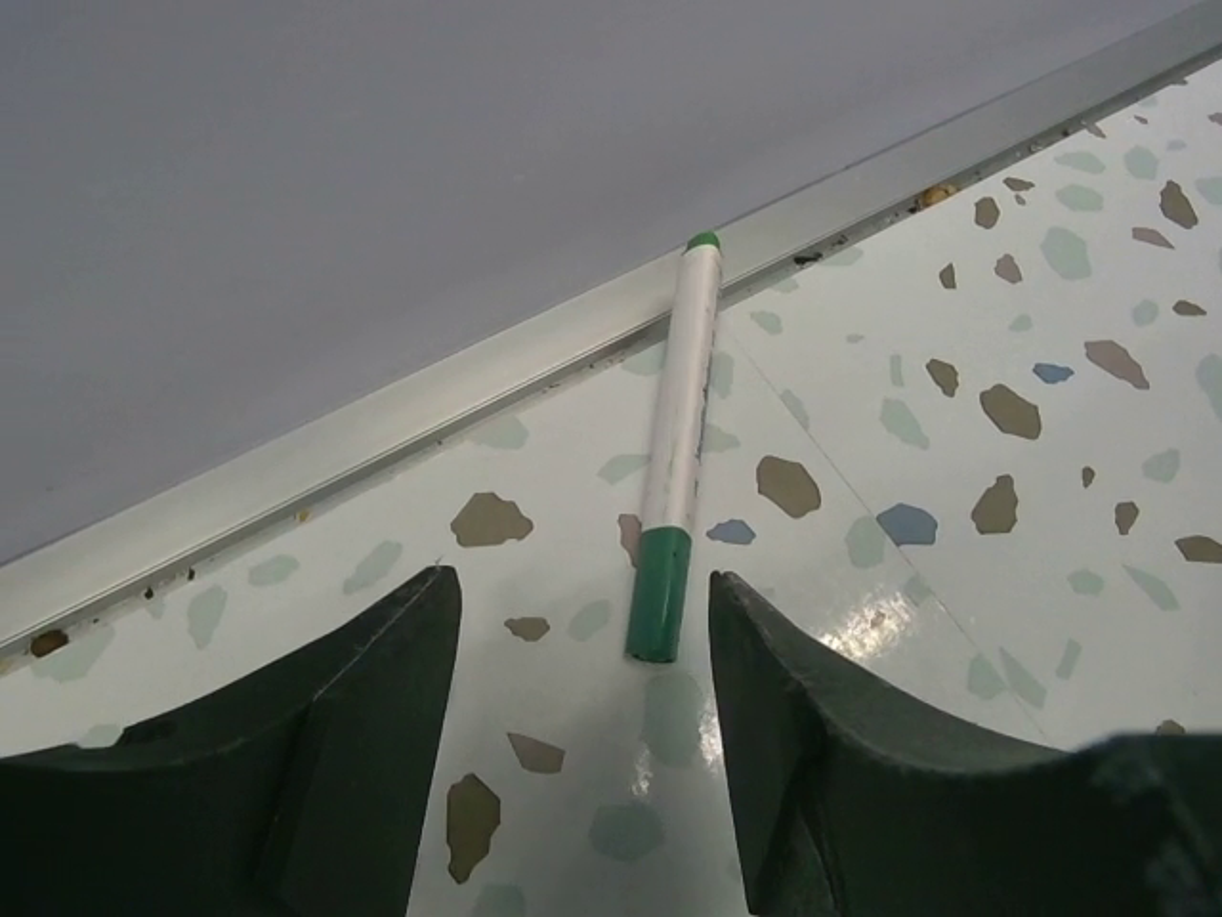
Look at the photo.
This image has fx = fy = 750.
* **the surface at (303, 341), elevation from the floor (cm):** 1.5
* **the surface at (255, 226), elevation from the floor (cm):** 4.8
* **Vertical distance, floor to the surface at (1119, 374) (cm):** 0.0
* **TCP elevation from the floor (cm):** 3.4
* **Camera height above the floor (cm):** 17.8
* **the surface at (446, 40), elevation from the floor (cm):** 6.7
